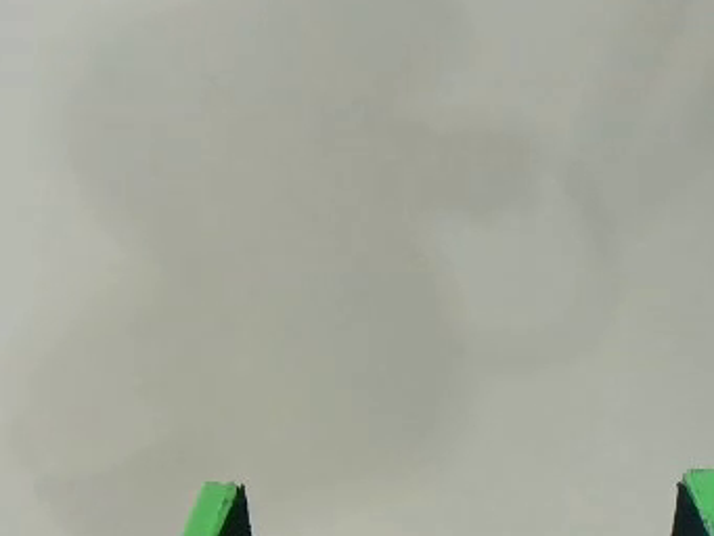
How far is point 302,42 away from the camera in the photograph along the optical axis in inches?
11.85

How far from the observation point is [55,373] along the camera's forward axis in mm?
330

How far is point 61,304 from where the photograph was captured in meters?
0.326

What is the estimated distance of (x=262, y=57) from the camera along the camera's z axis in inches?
11.95

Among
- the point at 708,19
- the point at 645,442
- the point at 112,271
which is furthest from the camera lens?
the point at 112,271

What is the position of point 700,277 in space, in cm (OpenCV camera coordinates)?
(14.0, 0.4, 29.0)

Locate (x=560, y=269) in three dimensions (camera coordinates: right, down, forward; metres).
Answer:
(0.081, 0.000, 0.297)

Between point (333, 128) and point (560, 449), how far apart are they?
0.532 feet

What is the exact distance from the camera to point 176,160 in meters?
0.312

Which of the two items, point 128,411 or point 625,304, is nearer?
point 625,304

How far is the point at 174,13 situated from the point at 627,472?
275mm

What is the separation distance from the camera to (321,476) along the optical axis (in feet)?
1.046

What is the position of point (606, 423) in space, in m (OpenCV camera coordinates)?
(0.103, 0.066, 0.301)

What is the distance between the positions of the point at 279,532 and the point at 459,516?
0.080 meters

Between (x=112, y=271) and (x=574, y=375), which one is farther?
(x=112, y=271)

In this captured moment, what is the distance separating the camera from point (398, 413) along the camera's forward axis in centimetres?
31.2

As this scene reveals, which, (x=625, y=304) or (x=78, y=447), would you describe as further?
(x=78, y=447)

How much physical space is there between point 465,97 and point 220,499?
0.668ft

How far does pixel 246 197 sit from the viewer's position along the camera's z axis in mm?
310

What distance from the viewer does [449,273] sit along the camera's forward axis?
303 mm

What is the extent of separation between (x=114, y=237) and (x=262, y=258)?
2.67 inches

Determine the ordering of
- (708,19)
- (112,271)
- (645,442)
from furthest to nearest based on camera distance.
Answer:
(112,271)
(645,442)
(708,19)

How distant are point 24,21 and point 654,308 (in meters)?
0.305
